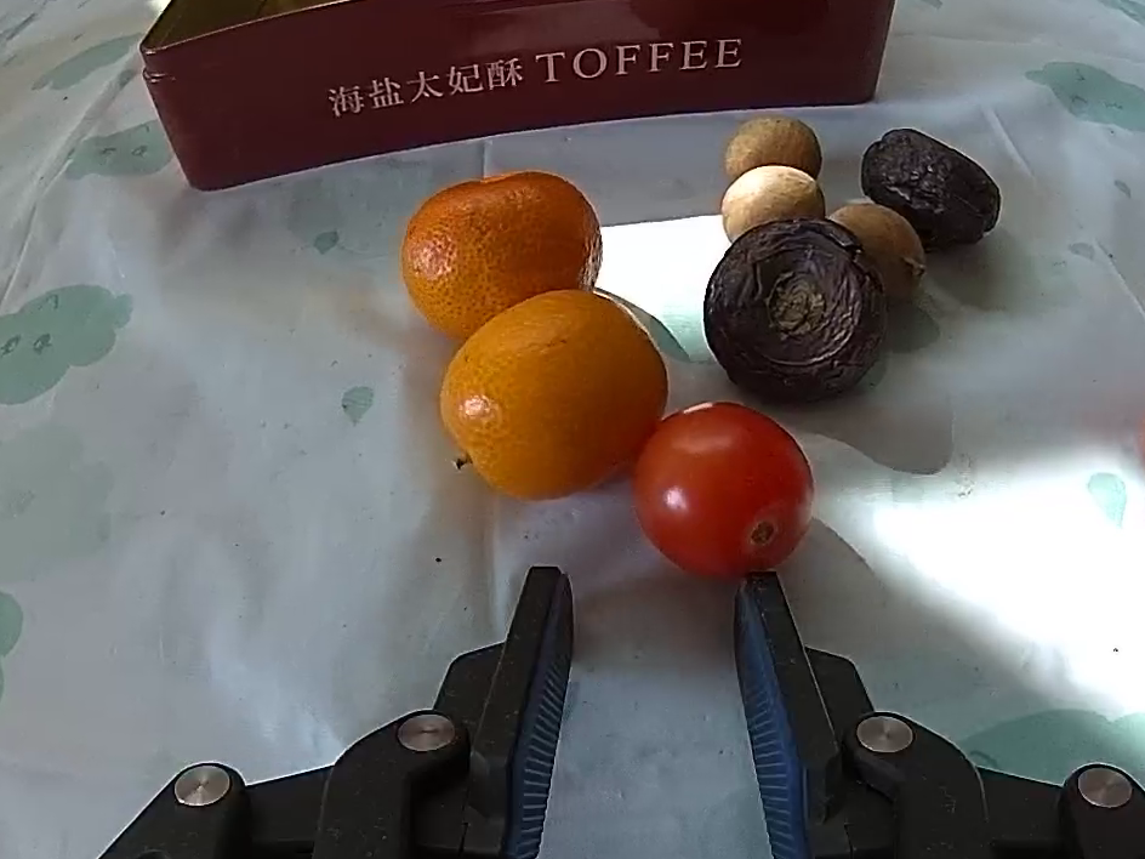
Prompt: A crop window is centered on the small smooth dark fruit at column 933, row 186. To re-center it on the red tomato at column 724, row 487, which way should it slide, left or right?
Options: right | left
Response: left

Prompt: Using clock directions with 12 straight ahead, is the small smooth dark fruit at column 933, row 186 nearer 3 o'clock or 9 o'clock for someone behind the camera facing the same way?
Options: 9 o'clock | 3 o'clock
Response: 3 o'clock

